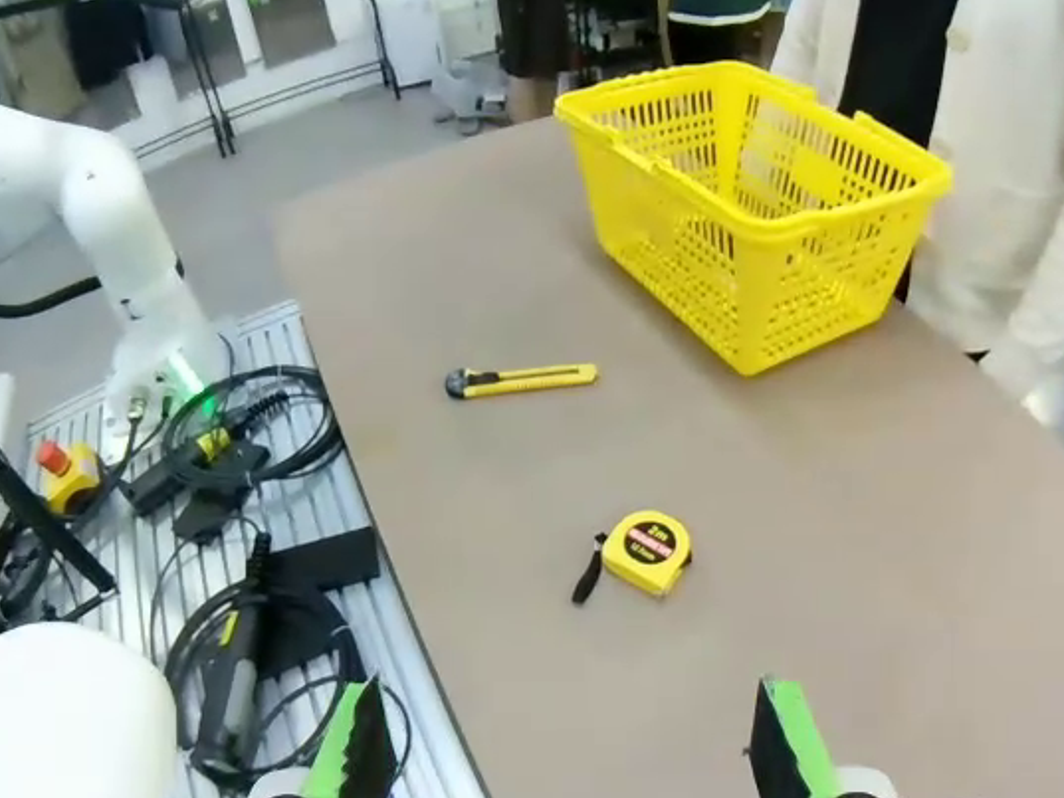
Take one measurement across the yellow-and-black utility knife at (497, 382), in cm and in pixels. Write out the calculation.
Actual span ≈ 14.5 cm
Opposite edges: (444, 385), (597, 378)
Span in the image = √((597 - 444)² + (385 - 378)²) = 153 px
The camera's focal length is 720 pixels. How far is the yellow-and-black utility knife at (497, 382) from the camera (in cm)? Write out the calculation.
Depth = focal length · actual span / span in the image = 720 · 14.5 / 153 = 68.2 cm
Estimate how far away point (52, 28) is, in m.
2.80
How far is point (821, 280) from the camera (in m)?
0.57
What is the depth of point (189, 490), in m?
0.83
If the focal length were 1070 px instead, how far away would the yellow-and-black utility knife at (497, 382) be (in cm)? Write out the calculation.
Depth = focal length · actual span / span in the image = 1070 · 14.5 / 153 = 101.4 cm
